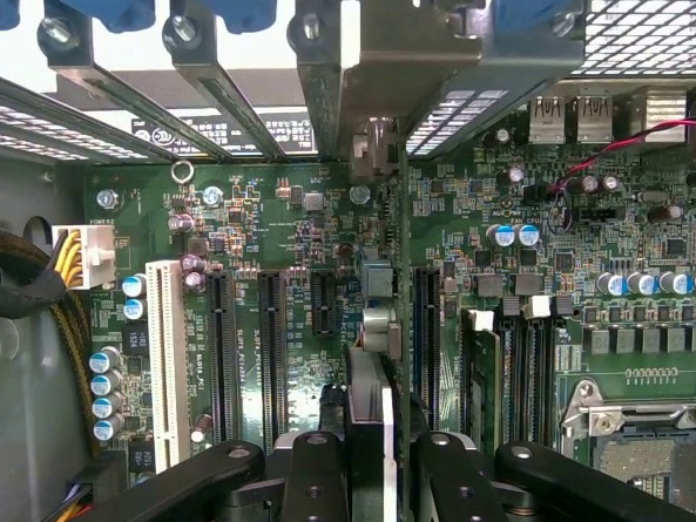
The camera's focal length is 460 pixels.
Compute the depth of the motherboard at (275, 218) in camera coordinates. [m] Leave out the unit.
0.184

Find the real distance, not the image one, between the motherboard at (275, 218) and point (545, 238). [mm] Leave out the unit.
109

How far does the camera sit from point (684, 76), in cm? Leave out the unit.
14.7

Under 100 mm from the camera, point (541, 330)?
No

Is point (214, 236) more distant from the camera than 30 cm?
No

